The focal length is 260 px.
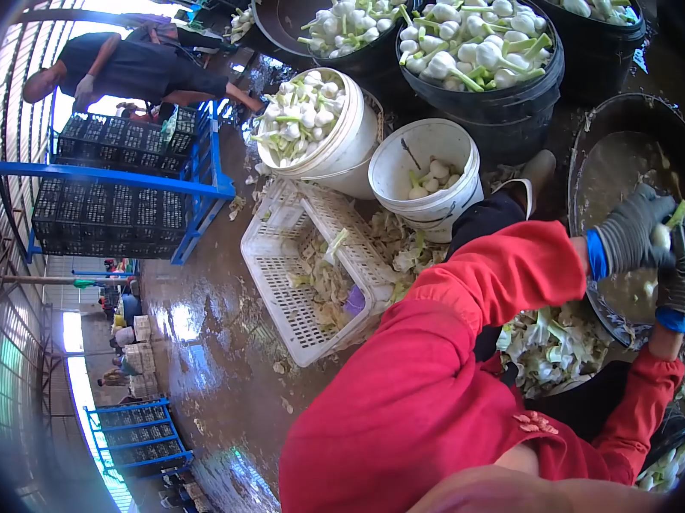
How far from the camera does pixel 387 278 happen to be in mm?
728

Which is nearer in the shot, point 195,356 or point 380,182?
point 380,182

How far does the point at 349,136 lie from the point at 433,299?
462 mm

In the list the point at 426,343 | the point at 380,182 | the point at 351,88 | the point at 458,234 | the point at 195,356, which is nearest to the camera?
the point at 426,343

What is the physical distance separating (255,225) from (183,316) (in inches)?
89.73

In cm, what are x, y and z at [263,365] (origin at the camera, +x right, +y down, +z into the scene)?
(-45.4, 63.1, 139.0)

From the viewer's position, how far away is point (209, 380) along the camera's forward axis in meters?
2.04

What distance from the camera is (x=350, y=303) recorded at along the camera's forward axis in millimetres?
766

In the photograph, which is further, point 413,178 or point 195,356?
point 195,356

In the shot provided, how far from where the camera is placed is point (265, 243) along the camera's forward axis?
1.03m

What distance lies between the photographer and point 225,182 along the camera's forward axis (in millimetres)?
1595

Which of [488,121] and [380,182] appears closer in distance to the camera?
[488,121]

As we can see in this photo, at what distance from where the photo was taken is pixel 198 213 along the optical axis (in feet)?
5.83

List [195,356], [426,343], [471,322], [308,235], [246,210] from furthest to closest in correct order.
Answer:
[195,356] → [246,210] → [308,235] → [471,322] → [426,343]

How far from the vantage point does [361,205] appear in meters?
1.01

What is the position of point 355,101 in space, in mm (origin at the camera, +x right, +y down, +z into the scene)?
(30, -369, 552)

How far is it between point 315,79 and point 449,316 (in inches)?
26.68

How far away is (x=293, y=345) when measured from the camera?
2.619ft

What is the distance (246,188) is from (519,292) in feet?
5.16

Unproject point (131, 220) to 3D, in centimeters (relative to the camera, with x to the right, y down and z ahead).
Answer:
(-163.8, -27.2, 154.9)

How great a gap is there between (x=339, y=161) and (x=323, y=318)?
0.55 metres

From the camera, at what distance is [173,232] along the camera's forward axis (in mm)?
1904

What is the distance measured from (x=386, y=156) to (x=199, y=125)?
2.35 m
